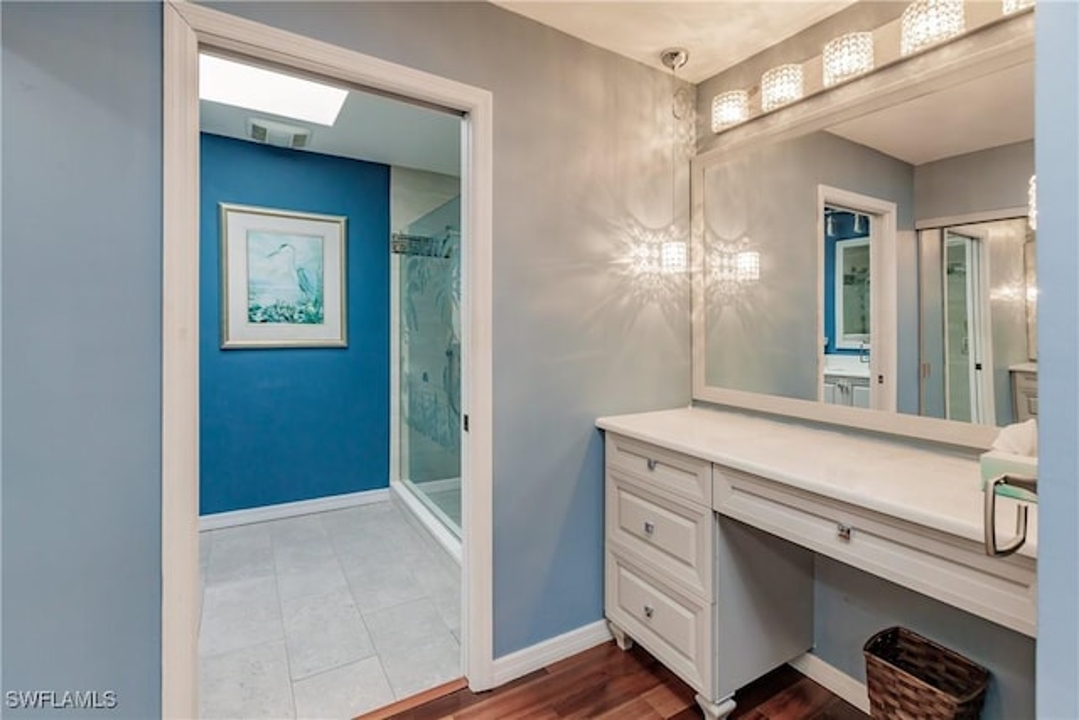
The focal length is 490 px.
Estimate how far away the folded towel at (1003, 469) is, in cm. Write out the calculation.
Opposite edges: (980, 476), (1037, 476)
Actual size ≈ 11.4 cm
Apparent size = 1037 − 980 = 57 px
Distance = focal length × actual size / apparent size = 490 × 11.4 / 57 = 98.0 cm
